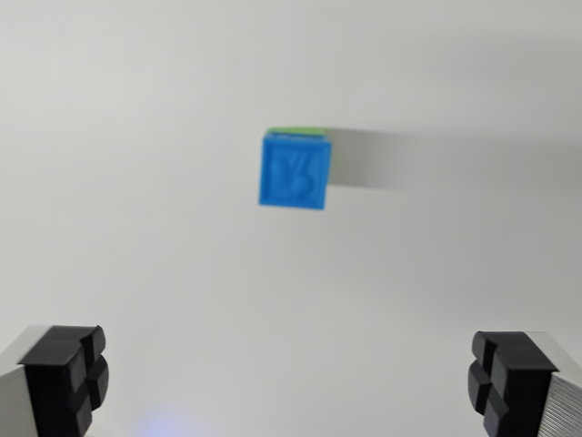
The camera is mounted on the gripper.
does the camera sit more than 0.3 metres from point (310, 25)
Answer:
Yes.
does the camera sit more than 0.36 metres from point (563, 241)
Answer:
Yes.
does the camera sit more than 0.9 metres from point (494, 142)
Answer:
No.
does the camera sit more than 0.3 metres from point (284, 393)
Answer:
Yes.
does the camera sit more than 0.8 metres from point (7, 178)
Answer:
No.
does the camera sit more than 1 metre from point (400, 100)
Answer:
No.
